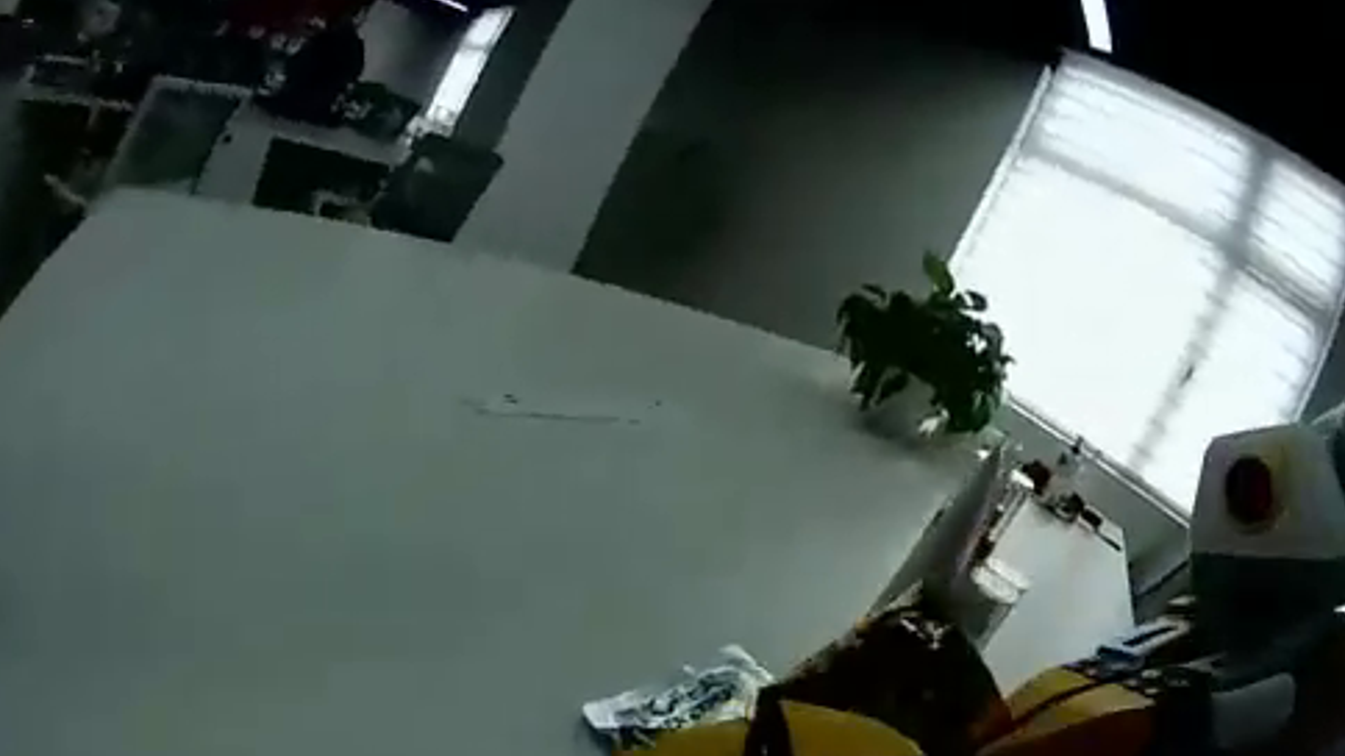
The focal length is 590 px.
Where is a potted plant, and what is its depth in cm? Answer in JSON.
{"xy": [907, 343], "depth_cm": 108.3}
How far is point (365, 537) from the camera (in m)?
0.249
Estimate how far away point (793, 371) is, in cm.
126.2
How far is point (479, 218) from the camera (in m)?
2.409
